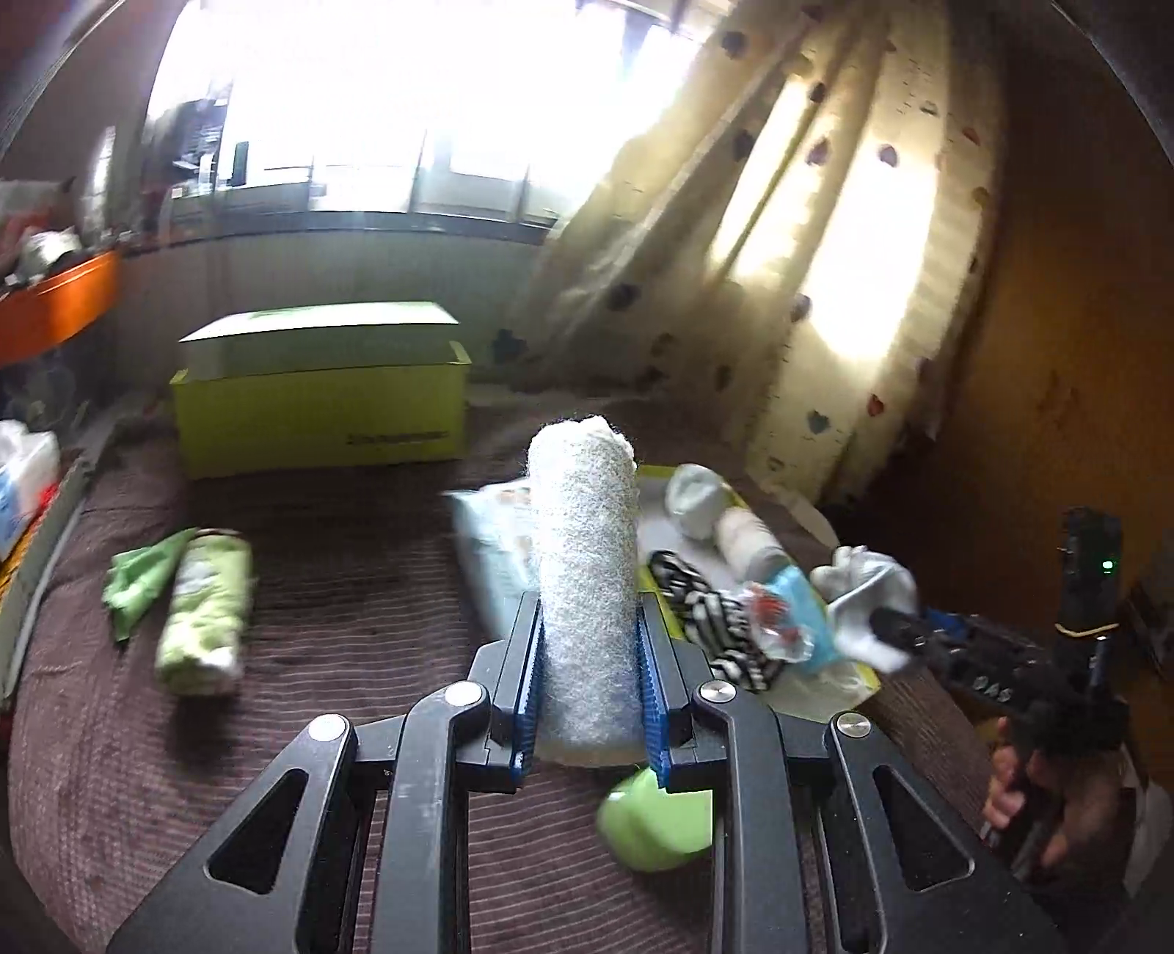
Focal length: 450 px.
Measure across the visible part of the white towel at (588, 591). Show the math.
Physical size ≈ 2.5 cm
Endpoints: (540, 593), (636, 590)
Size in the image = √((636 - 540)² + (593 - 590)²) = 96 px
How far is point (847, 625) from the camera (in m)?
0.233
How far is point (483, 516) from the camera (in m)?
0.277
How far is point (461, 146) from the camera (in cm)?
46.4
